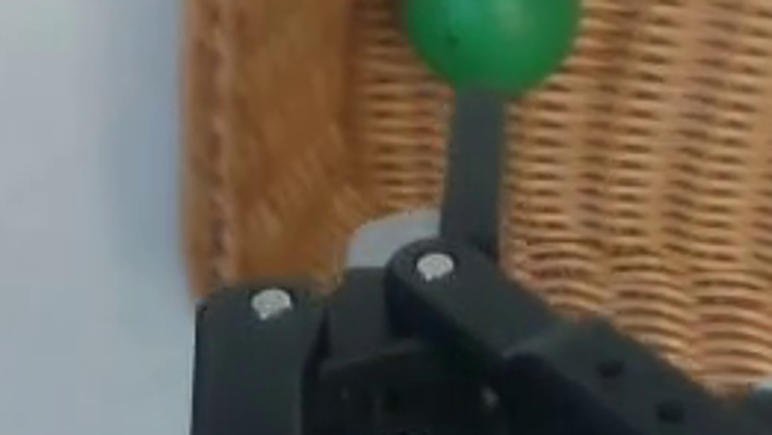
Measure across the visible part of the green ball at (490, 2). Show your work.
Actual size ≈ 4.2 cm
Edge pixels: (403, 2), (578, 2)
Apparent size = 578 - 403 = 175 px
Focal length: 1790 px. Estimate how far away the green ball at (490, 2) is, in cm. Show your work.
Distance = focal length · actual size / apparent size = 1790 · 4.2 / 175 = 43.0 cm
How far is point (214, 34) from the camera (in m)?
0.422
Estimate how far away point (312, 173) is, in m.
0.482
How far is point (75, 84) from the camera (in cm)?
50.5
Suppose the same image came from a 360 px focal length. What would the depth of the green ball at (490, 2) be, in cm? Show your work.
Distance = focal length · actual size / apparent size = 360 · 4.2 / 175 = 8.6 cm
